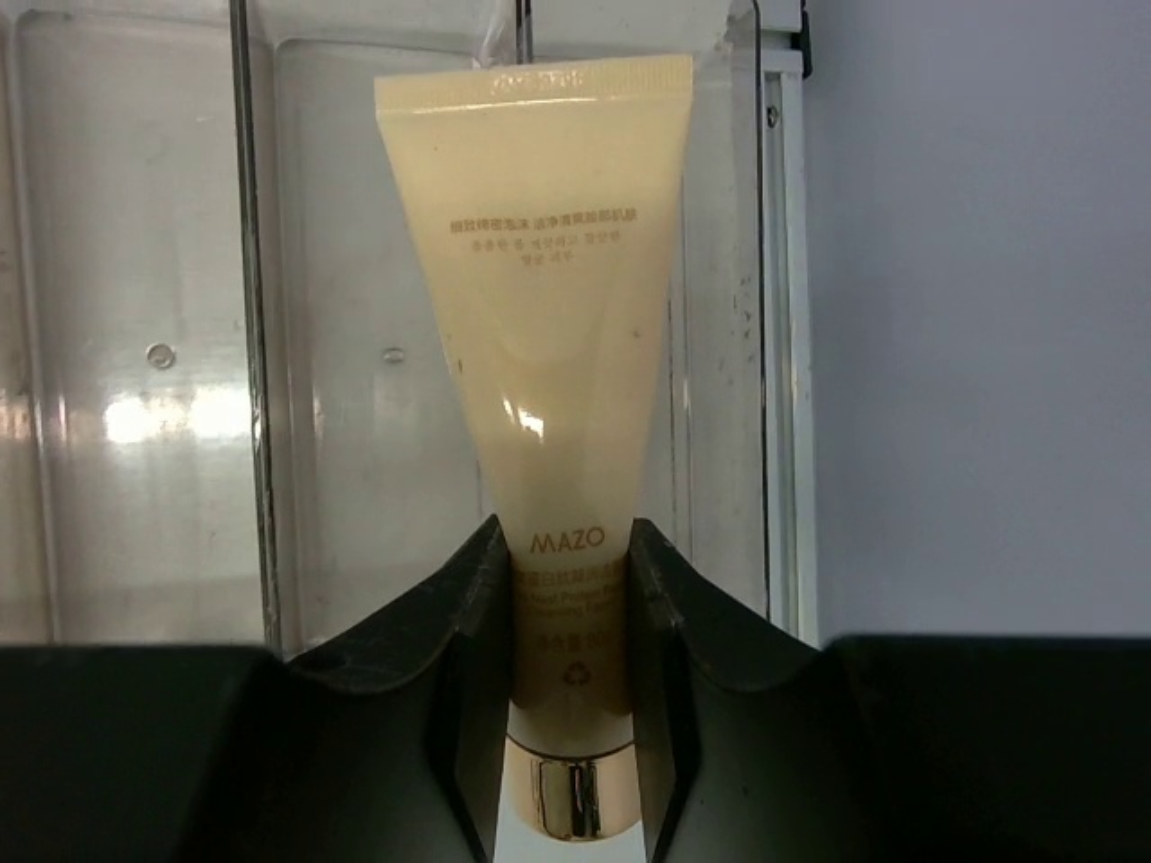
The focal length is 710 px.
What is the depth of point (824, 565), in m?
0.36
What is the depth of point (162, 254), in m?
0.24
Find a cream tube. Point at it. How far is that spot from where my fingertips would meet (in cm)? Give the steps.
Where the fingertips would meet: at (569, 528), depth ~ 14.9 cm
Cream tube: at (536, 171), depth ~ 10.4 cm
Forward = object depth - fingertip depth = 10.4 - 14.9 = -4.5 cm
Right of the fingertips ~ -0.5 cm
Down from the fingertips ~ -5.9 cm
Total distance = sqrt(forward**2 + right**2 + down**2) = sqrt((-4.5)**2 + (-0.5)**2 + (-5.9)**2) = 7.4 cm
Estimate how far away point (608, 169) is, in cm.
10.6
